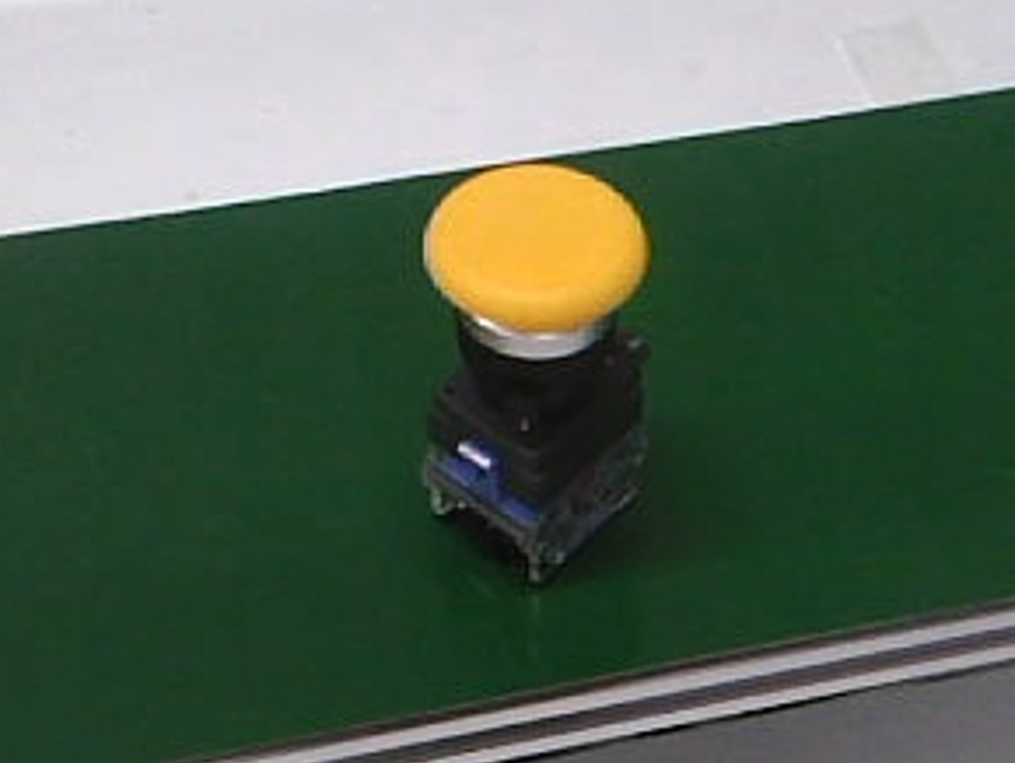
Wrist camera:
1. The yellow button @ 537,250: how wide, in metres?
I'd estimate 0.04 metres.
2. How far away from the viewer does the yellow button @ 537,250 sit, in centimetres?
About 28 centimetres.
